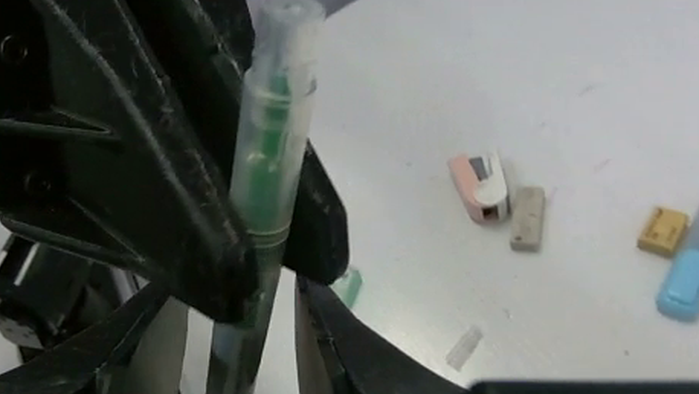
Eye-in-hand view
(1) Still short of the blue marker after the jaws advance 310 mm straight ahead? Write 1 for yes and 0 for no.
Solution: 0
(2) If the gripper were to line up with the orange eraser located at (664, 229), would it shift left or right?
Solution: right
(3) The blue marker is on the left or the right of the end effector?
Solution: right
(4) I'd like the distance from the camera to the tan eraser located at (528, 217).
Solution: 460 mm
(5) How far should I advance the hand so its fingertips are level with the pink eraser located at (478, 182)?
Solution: 243 mm
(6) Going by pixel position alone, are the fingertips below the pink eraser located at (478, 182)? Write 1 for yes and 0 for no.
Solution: 1
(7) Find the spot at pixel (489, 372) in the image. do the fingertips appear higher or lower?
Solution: higher
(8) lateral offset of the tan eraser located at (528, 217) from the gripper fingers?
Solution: right: 210 mm
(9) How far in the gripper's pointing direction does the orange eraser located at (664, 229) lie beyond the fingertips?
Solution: 176 mm
